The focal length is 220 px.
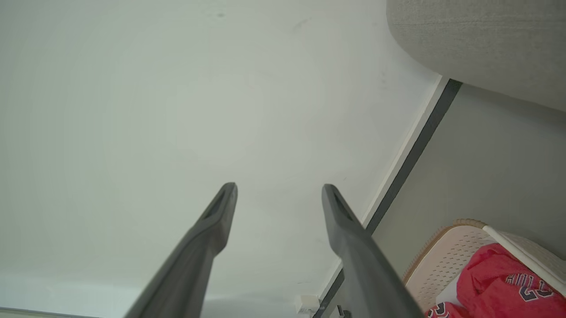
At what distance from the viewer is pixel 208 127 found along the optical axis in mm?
548

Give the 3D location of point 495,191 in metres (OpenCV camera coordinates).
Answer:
(0.442, 0.031, 0.426)

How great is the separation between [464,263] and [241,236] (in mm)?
622

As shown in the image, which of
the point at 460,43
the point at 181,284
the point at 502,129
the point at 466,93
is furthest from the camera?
the point at 466,93

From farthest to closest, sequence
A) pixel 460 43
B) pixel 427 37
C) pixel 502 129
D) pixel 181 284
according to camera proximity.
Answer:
pixel 502 129, pixel 427 37, pixel 460 43, pixel 181 284

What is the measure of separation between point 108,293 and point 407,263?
1176mm

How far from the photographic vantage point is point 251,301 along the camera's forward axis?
1.01 m

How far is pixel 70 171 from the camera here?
0.58 meters

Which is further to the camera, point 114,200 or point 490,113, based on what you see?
point 114,200

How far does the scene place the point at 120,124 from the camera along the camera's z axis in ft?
1.72

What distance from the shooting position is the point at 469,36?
0.20 meters

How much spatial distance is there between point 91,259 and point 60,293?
1.082 ft

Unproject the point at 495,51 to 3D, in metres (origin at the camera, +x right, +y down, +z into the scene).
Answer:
(0.199, -0.116, 0.187)

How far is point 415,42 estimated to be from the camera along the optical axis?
292 mm

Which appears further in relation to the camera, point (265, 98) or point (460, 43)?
point (265, 98)

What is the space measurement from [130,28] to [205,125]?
24.0 cm

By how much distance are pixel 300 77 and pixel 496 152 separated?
450 millimetres

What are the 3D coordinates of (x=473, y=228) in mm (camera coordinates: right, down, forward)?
(330, 90, 359)

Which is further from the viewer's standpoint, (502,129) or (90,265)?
(90,265)

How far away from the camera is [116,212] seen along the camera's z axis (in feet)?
2.19

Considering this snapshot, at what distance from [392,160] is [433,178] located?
0.381 feet

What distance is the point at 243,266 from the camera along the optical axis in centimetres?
86.2

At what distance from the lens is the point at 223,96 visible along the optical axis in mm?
508
